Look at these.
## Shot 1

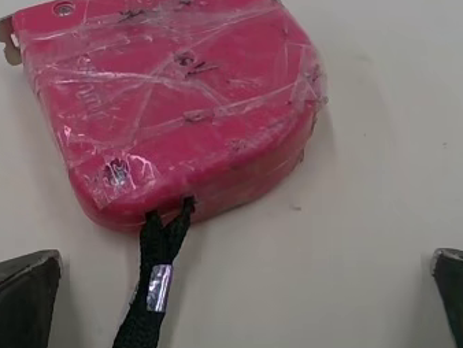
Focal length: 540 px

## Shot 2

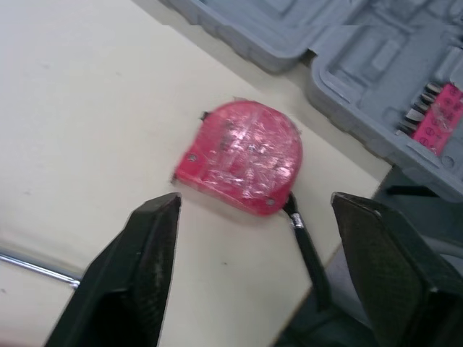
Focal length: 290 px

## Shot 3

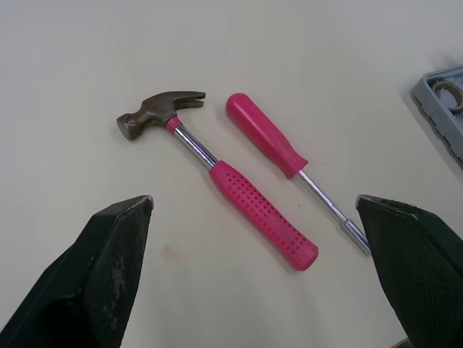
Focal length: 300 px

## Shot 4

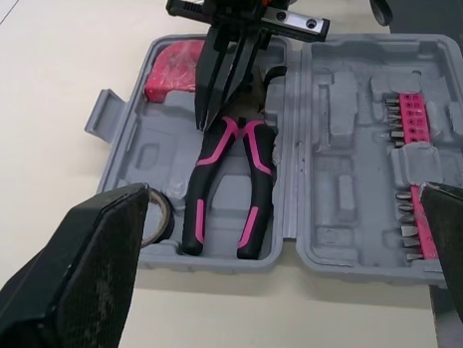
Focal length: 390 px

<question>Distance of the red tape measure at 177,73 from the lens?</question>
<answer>0.305 metres</answer>
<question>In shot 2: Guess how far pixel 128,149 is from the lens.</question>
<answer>0.157 metres</answer>
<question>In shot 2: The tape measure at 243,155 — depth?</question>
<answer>0.144 metres</answer>
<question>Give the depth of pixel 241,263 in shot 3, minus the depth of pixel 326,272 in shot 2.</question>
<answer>0.067 metres</answer>
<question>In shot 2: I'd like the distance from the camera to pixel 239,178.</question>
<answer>0.142 metres</answer>
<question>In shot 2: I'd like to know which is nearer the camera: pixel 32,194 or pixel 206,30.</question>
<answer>pixel 32,194</answer>
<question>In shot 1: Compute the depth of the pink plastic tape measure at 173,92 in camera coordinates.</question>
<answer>0.103 metres</answer>
